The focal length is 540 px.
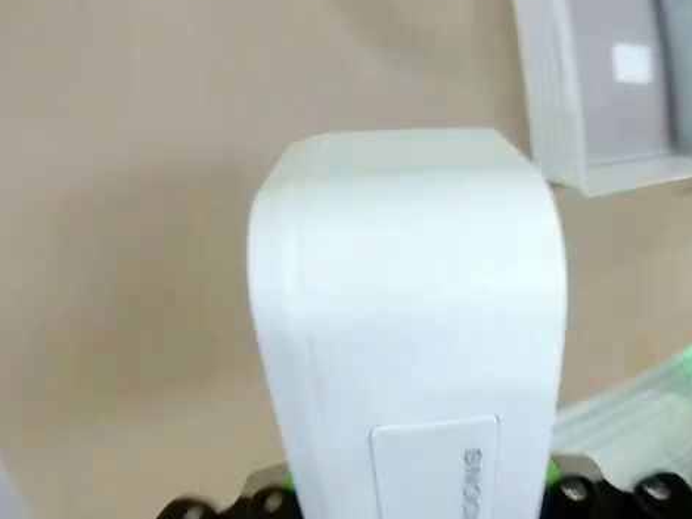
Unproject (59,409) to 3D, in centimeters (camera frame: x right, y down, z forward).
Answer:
(-21.4, 11.0, 34.9)

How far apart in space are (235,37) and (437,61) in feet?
0.50

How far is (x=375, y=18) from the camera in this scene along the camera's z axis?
365 mm

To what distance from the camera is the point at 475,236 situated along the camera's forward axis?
2.99 inches

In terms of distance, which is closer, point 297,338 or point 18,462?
point 297,338

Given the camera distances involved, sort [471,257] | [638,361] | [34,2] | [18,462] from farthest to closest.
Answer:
[638,361]
[18,462]
[34,2]
[471,257]

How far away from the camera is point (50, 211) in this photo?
326 mm

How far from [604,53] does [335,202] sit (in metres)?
0.46

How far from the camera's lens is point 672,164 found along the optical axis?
41.1 centimetres

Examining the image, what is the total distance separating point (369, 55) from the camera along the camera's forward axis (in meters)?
0.37

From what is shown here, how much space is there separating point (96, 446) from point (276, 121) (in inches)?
10.87

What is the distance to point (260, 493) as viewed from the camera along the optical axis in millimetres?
106

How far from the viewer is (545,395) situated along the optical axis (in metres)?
0.08

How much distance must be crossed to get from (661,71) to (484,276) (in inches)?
20.07

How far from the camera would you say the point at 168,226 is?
352 millimetres

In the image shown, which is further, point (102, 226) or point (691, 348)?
point (691, 348)

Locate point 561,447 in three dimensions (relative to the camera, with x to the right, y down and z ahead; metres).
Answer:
(0.301, 0.265, 0.678)

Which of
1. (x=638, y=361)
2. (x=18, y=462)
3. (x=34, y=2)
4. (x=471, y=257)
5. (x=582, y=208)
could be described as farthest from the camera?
(x=638, y=361)

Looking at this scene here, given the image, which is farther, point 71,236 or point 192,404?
point 192,404

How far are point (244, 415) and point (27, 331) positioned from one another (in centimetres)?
17.4

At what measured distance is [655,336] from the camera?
0.50 m

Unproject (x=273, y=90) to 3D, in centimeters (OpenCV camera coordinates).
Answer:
(-5.1, -11.7, 35.6)

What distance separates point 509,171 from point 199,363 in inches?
13.16
